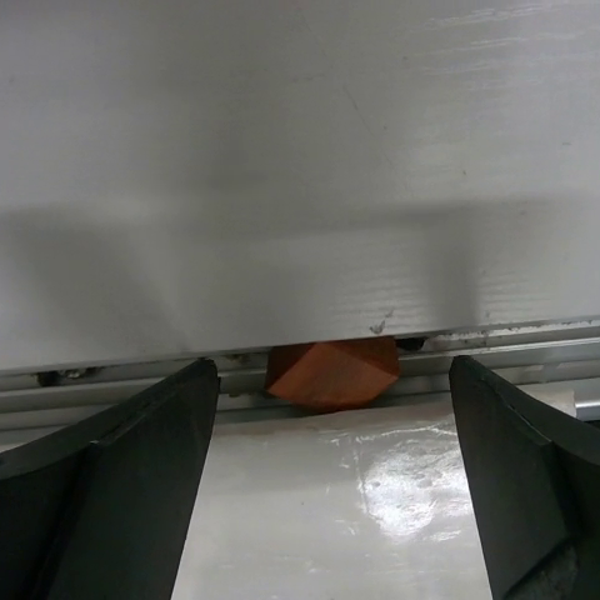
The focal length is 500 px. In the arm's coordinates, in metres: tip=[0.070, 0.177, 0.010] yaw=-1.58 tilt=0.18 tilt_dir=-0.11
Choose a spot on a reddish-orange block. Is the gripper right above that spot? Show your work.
Reddish-orange block: at (321, 375)
Spot straight below the gripper: (333, 367)
Offset right in the picture ~ -0.004 m
Offset up in the picture ~ 0.001 m
Picture right, in the arm's axes = (cos(yaw), sin(yaw)) = (cos(-1.58), sin(-1.58)) = (-0.009, -1.000)
Picture up, in the arm's axes = (-sin(yaw), cos(yaw)) = (1.000, -0.009)
Move = offset right * picture right + offset up * picture up = -0.004 * (-0.009, -1.000) + 0.001 * (1.000, -0.009) = (0.001, 0.004) m
Goal = tip + move = (0.070, 0.177) + (0.001, 0.004) = (0.071, 0.181) m
Distance to move = sqrt(0.001**2 + 0.004**2) = 0.004 m
Lined up (within 0.02 m)? 0.004 < 0.02, so yes
